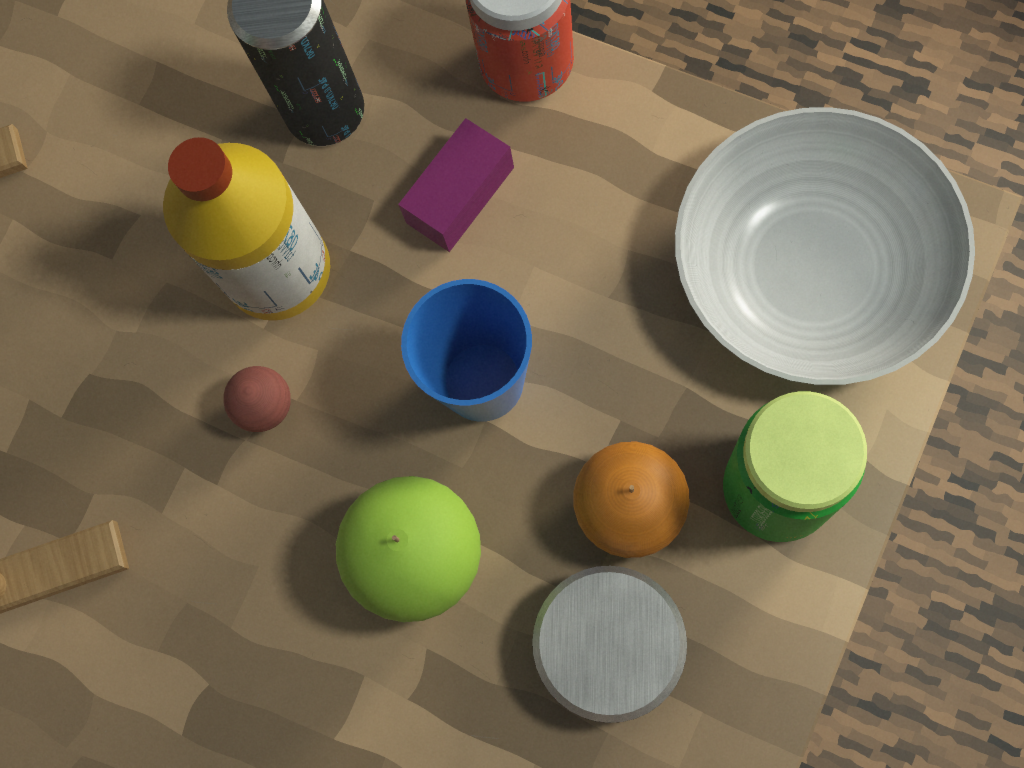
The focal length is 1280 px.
Of the jar at (794,466) and the bowl at (825,246), the one nearer the lens is the jar.
Of the bottle at (245,228) and pixel (341,3), the one with the larger depth is pixel (341,3).
The estimated depth of pixel (228,318) from the camera is 31.7in.
